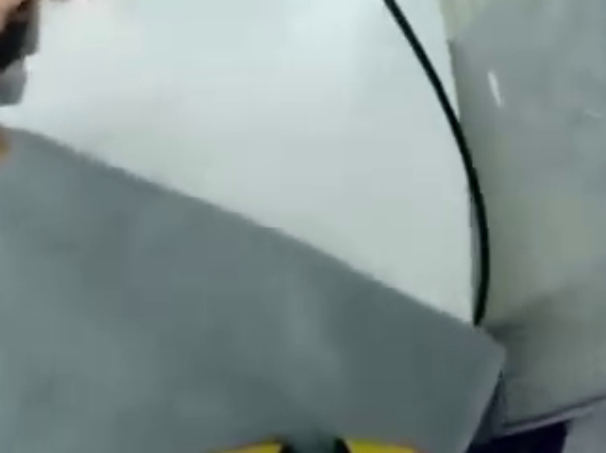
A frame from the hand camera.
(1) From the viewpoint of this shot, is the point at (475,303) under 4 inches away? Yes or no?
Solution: No
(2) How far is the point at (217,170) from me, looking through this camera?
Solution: 8.5 inches
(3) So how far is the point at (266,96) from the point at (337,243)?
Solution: 5.5 inches
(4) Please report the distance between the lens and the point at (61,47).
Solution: 13.7 inches
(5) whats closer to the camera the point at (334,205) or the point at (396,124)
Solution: The point at (334,205)
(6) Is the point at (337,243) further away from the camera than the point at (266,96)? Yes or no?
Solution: No
